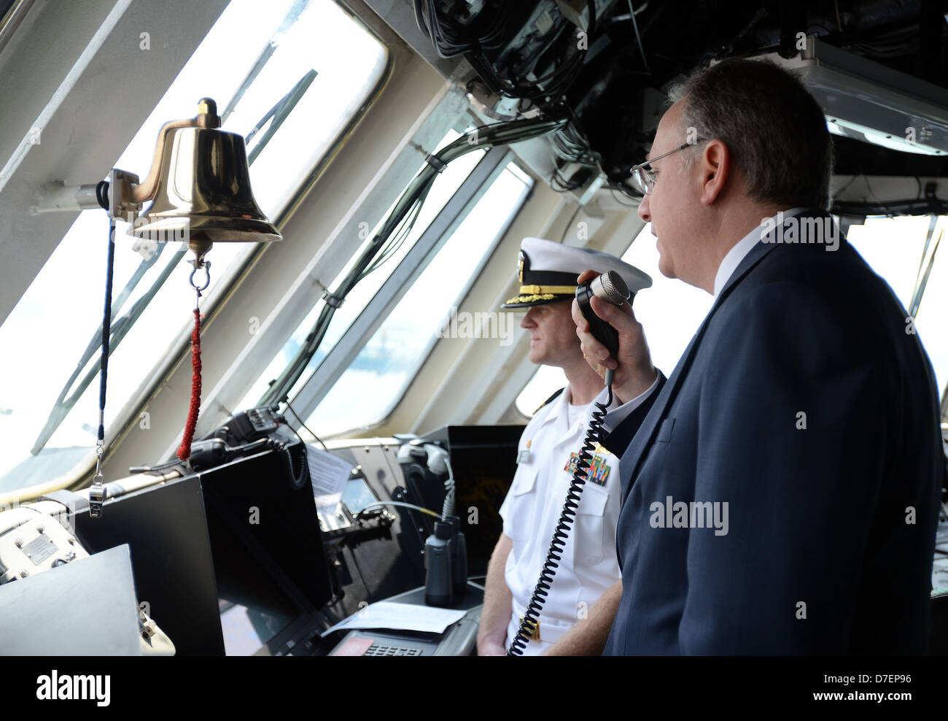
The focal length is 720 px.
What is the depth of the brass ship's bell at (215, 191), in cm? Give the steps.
Edges: (204, 98), (259, 242)
Actual size ≈ 26.6 cm
Size in the image = sqrt((259 - 204)^2 + (242 - 98)^2) = 154 px
Distance = focal length * actual size / size in the image = 720 * 26.6 / 154 = 124.4 cm
